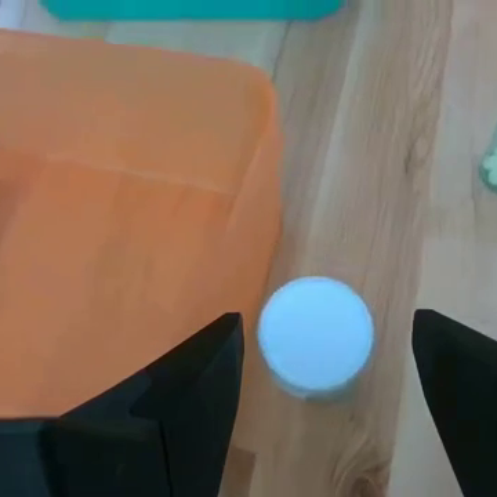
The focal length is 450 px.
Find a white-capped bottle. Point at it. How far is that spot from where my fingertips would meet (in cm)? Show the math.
Where the fingertips would meet: at (325, 331), depth ≈ 11.0 cm
White-capped bottle: at (314, 333), depth ≈ 10.0 cm
Ahead = object depth - fingertip depth = 10.0 - 11.0 = -1.0 cm
Right of the fingertips ≈ -0.3 cm
Down from the fingertips ≈ -0.1 cm
Straight-line distance = √(ahead² + right² + down²) = √((-1.0)² + (-0.3)² + (-0.1)²) = 1.0 cm
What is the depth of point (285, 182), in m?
0.190
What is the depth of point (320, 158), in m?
0.193
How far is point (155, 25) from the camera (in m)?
0.236
